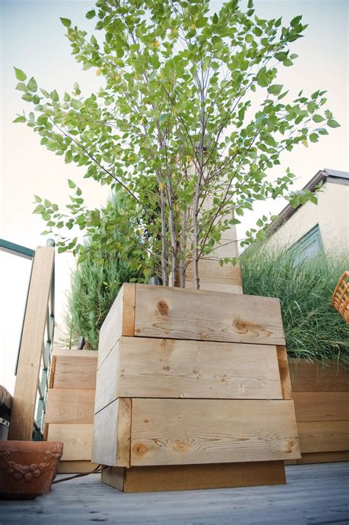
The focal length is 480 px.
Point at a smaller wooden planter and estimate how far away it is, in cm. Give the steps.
Position in the image: (193, 392)
Endpoints: (152, 287), (230, 486)
Span in the image = sqrt((230 - 152)**2 + (486 - 287)**2) = 214 px
Actual span ~ 65.3 cm
Depth = focal length * actual span / span in the image = 480 * 65.3 / 214 = 146.5 cm
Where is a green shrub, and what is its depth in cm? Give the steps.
Position in the image: (99, 278)
Endpoints: (76, 342), (126, 196)
Span in the image = sqrt((126 - 76)**2 + (342 - 196)**2) = 154 px
Actual span ~ 86.1 cm
Depth = focal length * actual span / span in the image = 480 * 86.1 / 154 = 268.4 cm
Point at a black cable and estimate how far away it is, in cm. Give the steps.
Position in the image: (77, 475)
Endpoints: (52, 483), (101, 466)
Span in the image = sqrt((101 - 52)**2 + (483 - 466)**2) = 52 px
Actual span ~ 19.6 cm
Depth = focal length * actual span / span in the image = 480 * 19.6 / 52 = 180.9 cm
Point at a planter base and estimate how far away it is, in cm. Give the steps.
Position in the image: (194, 476)
Endpoints: (101, 480), (284, 473)
Span in the image = sqrt((284 - 101)**2 + (480 - 473)**2) = 183 px
Actual span ~ 53.5 cm
Depth = focal length * actual span / span in the image = 480 * 53.5 / 183 = 140.3 cm
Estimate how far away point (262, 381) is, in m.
1.53
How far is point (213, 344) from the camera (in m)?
1.52
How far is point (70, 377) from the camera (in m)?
2.25
